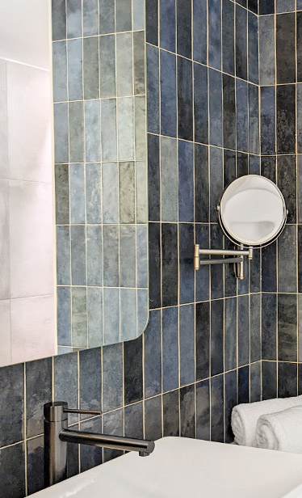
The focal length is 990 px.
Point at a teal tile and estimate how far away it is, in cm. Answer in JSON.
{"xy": [169, 179], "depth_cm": 235.0}
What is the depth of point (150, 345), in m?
2.296
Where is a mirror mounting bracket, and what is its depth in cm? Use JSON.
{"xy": [223, 260], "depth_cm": 247.5}
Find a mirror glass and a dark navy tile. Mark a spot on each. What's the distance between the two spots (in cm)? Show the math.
Mirror glass: pixel (252, 211), depth ≈ 251.0 cm
Dark navy tile: pixel (168, 94), depth ≈ 235.0 cm
Difference in the image plane ≈ 34.8 cm
Depth difference = 251.0 - 235.0 = 16.0 cm
Distance = sqrt(difference in the image plane^2 + depth difference^2) = sqrt(34.8^2 + 16.0^2) = 38.3 cm
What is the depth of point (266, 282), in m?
2.753
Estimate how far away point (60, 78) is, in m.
1.993
